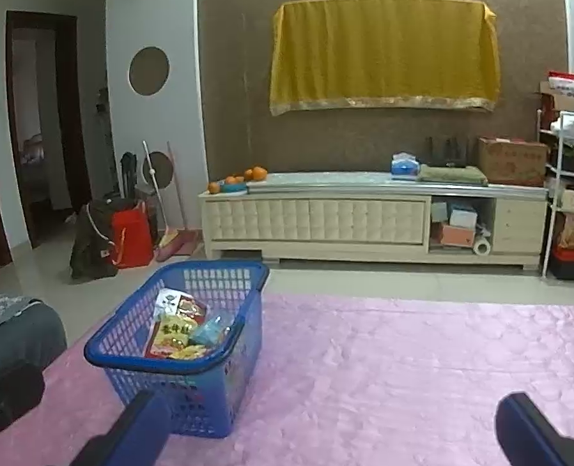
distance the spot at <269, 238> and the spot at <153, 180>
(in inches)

Going straight from the spot at <269, 238> to the spot at <153, 180> covers 36.0 in.

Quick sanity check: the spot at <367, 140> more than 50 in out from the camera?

Yep.

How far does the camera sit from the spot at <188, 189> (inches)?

The range from the camera to the spot at <188, 189> is 92.6 in.

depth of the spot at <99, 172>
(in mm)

The spot at <99, 172> has a depth from the camera of 3434 mm.

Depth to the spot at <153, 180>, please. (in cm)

From the lens, the spot at <153, 180> is about 233.6 cm away.

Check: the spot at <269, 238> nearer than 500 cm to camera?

Yep.

